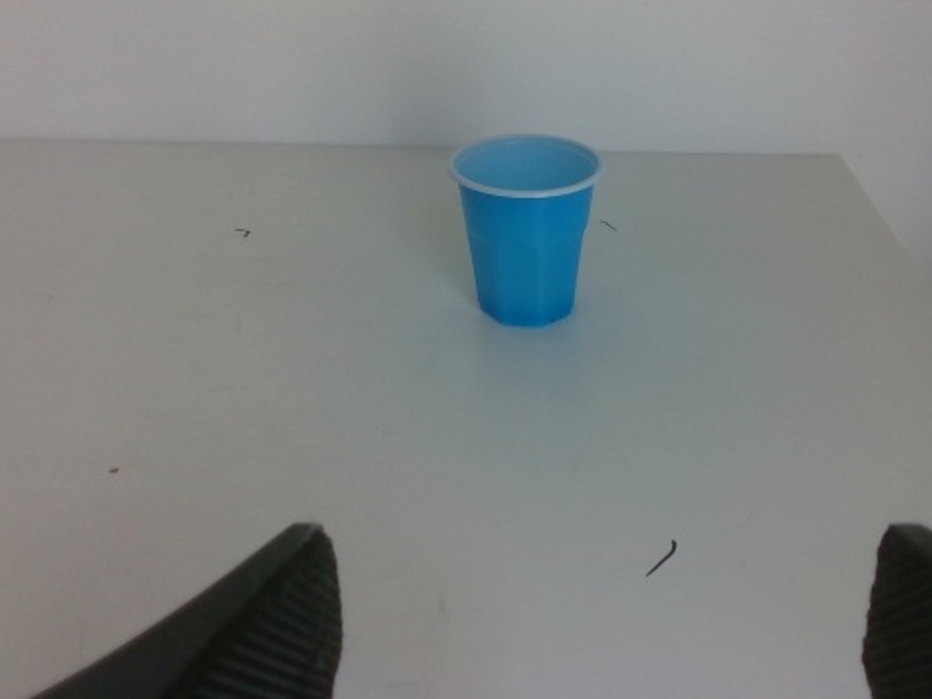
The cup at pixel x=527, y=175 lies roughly 34.4 cm from the fingertips.
